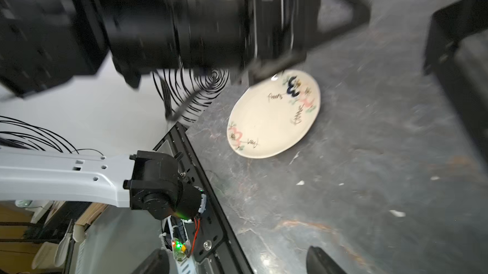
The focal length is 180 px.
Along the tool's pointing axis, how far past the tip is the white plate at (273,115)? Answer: Roughly 312 millimetres
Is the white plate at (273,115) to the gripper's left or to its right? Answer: Right
